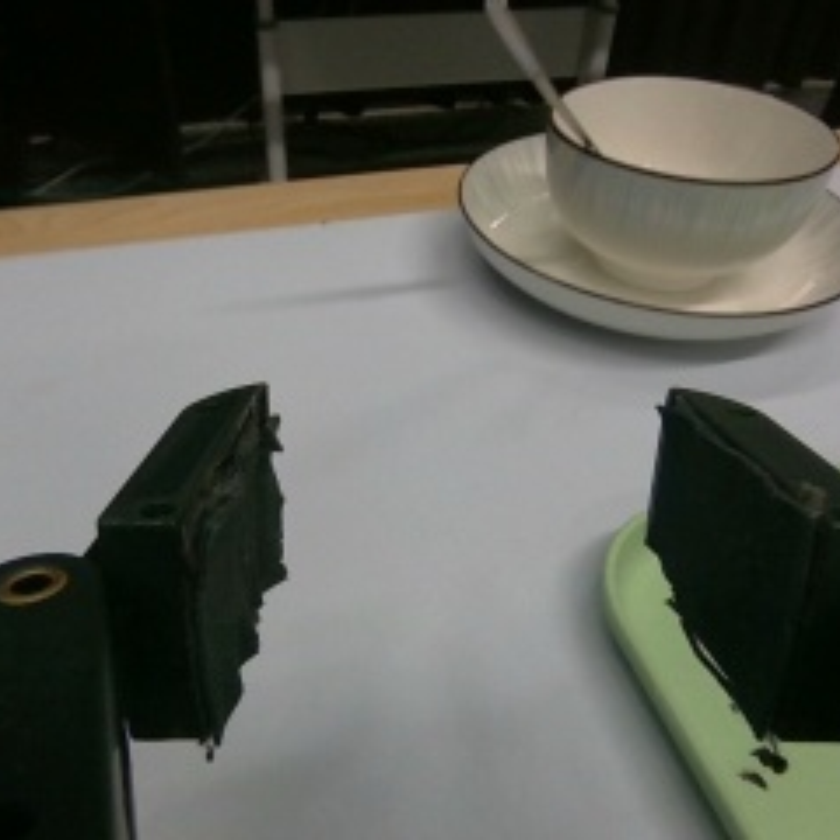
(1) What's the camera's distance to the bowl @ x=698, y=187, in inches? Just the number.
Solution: 10.7
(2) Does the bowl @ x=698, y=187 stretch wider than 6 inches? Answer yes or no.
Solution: no
